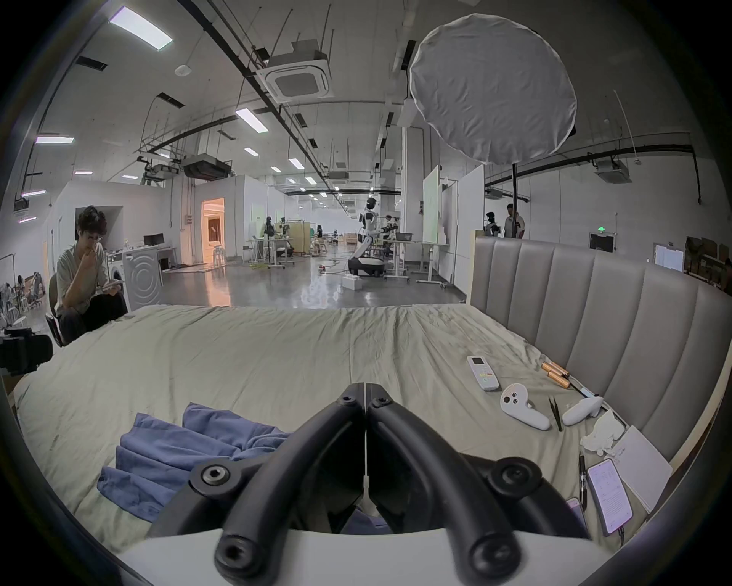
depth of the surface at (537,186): 5.63 metres
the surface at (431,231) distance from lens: 3.84 metres
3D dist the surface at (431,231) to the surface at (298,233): 4.54 metres
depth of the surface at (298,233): 6.69 metres
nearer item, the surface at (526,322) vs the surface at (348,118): the surface at (526,322)
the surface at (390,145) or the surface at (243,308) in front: the surface at (243,308)
